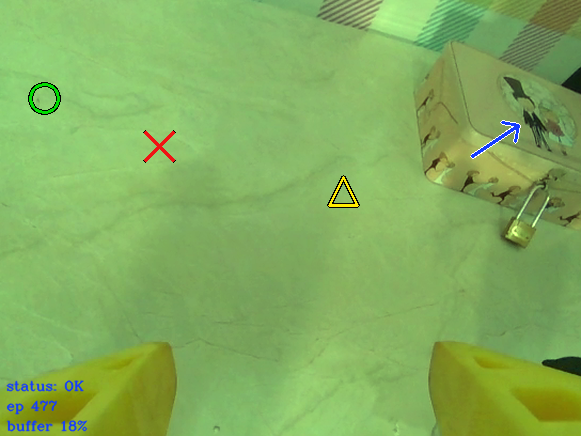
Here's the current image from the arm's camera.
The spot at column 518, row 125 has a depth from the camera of 46.0 cm.
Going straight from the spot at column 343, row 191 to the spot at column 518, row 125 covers 21.7 cm.
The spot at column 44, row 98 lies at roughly 37.2 cm from the camera.
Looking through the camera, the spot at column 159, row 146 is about 38.7 cm away.
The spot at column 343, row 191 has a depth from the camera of 43.4 cm.
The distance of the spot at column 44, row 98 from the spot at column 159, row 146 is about 10.8 cm.
